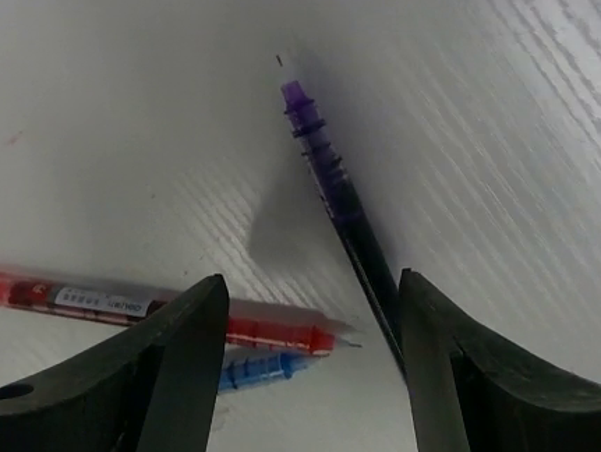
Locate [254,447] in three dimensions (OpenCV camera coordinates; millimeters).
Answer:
(-16, 78, 197)

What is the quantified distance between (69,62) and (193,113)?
0.04 m

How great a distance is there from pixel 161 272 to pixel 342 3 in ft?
0.32

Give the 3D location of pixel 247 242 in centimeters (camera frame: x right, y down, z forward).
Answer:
(-1.6, 0.5, 16.9)

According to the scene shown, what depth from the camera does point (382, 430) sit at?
0.18 metres

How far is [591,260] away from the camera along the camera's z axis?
0.15m

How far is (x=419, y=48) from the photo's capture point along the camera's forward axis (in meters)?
0.14

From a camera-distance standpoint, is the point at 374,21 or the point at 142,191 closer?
the point at 374,21

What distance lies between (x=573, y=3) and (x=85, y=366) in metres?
0.13

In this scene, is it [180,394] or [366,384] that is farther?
[366,384]

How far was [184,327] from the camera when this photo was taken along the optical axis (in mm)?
107

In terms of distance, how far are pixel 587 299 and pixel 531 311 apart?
0.02 metres

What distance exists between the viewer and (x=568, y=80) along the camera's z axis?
136 mm

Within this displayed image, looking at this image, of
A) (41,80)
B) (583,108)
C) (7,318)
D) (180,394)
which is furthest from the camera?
(7,318)

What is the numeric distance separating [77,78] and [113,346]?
0.316ft

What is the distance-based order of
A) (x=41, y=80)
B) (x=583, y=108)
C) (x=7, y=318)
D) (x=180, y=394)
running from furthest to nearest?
(x=7, y=318), (x=41, y=80), (x=583, y=108), (x=180, y=394)

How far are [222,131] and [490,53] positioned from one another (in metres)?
0.08

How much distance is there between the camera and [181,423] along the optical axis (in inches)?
4.05

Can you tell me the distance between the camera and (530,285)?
0.16 metres

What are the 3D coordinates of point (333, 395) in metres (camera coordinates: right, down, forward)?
(0.011, 0.056, 0.183)

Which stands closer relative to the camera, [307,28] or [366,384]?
[307,28]

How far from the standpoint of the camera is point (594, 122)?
13.8 centimetres

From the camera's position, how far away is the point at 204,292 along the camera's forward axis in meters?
0.13
